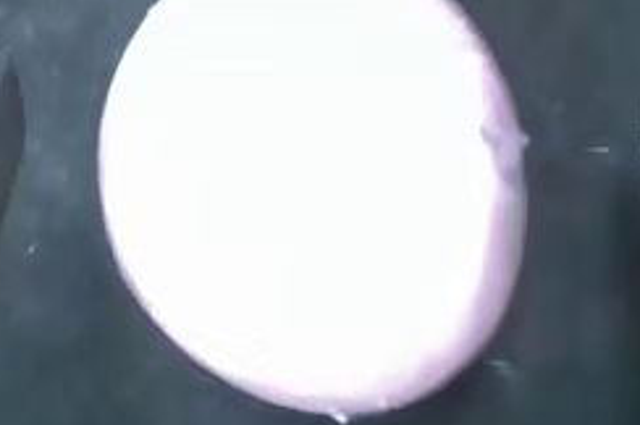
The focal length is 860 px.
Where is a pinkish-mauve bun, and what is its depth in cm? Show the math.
Position in the image: (310, 142)
Opposite edges: (100, 175), (520, 175)
Span in pixels = 520 − 100 = 420 px
Physical span ≈ 5.6 cm
Distance = focal length × physical span / span in pixels = 860 × 5.6 / 420 = 11.5 cm
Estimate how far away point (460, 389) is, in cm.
15.4
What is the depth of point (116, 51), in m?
0.154
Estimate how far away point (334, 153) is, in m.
0.110
